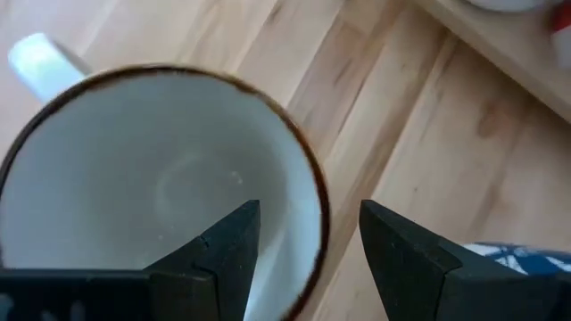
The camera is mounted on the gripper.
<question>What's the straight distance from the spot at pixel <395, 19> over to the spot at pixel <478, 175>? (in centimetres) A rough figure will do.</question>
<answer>~14 cm</answer>
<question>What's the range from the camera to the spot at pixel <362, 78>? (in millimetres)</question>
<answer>~221 mm</answer>
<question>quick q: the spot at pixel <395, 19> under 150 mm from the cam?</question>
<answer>no</answer>
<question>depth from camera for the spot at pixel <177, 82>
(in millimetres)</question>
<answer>~90 mm</answer>
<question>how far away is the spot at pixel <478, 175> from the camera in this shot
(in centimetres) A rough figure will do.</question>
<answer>~24 cm</answer>
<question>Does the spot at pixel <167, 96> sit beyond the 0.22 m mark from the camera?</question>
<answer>no</answer>
